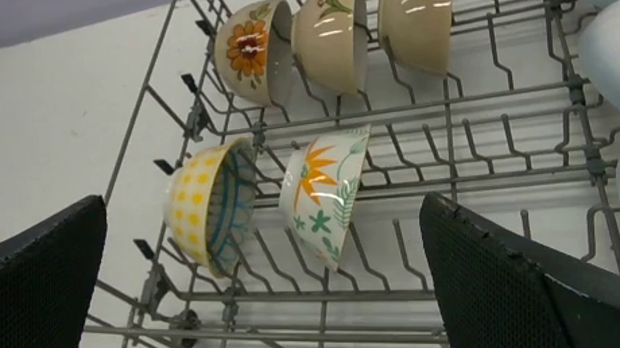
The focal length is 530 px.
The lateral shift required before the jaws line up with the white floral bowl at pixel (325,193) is 41 mm right.
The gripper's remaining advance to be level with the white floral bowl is 122 mm.
